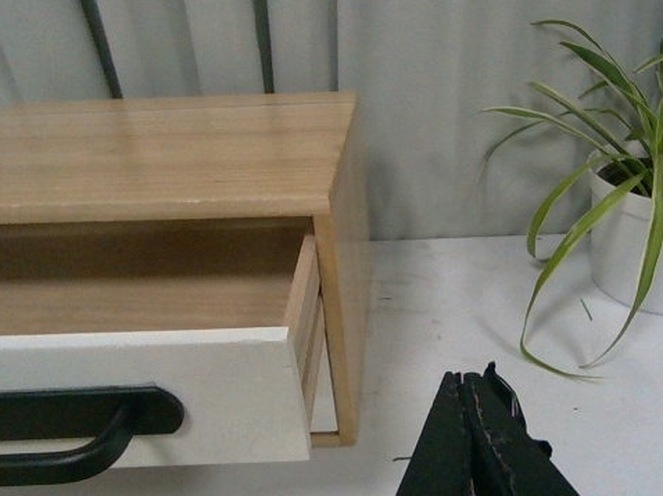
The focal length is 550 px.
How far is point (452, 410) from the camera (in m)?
0.086
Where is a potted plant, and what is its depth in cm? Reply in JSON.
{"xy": [648, 230], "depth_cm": 46.6}
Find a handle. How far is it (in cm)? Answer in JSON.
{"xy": [53, 467], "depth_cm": 21.4}
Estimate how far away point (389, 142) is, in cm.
63.7
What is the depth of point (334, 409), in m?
0.402
